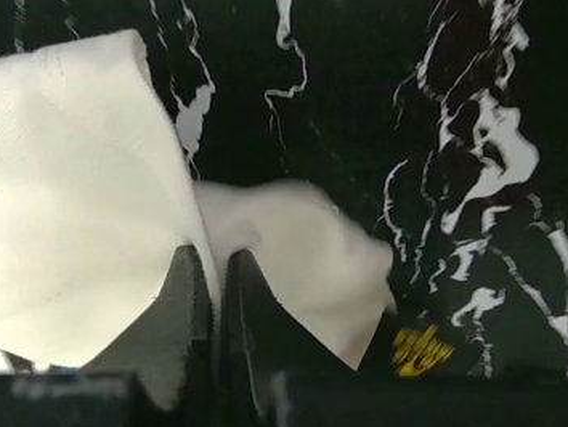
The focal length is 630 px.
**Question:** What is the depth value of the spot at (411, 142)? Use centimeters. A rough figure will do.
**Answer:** 26 cm.

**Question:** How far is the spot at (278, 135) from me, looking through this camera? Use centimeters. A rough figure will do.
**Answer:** 25 cm.

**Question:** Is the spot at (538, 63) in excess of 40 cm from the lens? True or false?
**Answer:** False.

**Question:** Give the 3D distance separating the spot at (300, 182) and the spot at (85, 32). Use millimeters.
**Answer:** 104 mm.

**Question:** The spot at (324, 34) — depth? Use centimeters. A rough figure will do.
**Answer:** 25 cm.

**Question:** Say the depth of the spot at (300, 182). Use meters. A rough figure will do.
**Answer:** 0.25 m.

